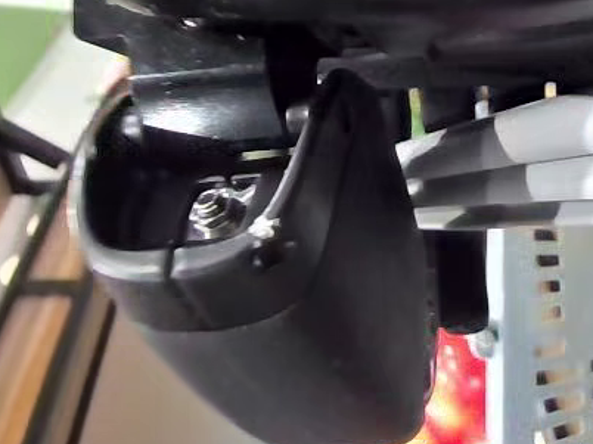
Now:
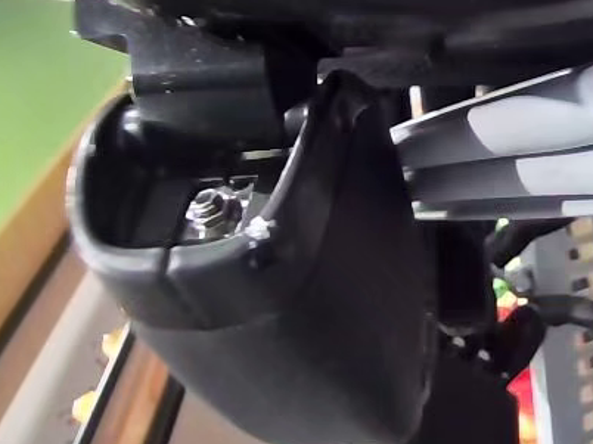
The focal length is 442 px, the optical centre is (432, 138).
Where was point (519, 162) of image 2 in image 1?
moved
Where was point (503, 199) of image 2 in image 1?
moved
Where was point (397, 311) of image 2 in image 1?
on the gripper
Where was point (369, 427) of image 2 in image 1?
on the gripper
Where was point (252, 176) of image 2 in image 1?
on the gripper
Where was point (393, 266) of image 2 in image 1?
on the gripper
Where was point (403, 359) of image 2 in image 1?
on the gripper
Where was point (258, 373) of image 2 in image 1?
on the gripper
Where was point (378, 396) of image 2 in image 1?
on the gripper
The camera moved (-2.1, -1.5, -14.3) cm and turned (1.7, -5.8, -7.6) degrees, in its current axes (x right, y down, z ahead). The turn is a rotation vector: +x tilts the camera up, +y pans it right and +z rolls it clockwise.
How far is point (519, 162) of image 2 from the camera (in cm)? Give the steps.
In image 1: it moved, so can't triangulate
Estimated depth ≈ 7.9 cm
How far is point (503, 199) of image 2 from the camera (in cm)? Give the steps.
In image 1: it moved, so can't triangulate
Estimated depth ≈ 8.5 cm
